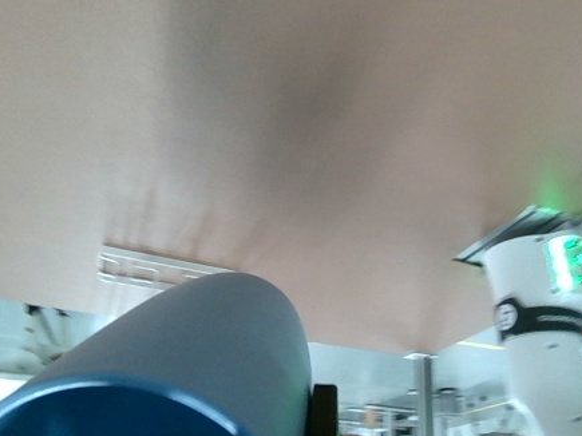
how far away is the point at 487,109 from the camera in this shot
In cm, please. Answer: 51.7 cm.
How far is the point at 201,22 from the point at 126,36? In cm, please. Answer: 7.5 cm.
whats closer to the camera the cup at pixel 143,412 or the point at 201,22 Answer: The cup at pixel 143,412.
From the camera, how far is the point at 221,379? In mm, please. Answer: 108 mm.
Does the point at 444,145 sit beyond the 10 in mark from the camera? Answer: Yes.
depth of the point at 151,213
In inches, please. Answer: 31.0 in.
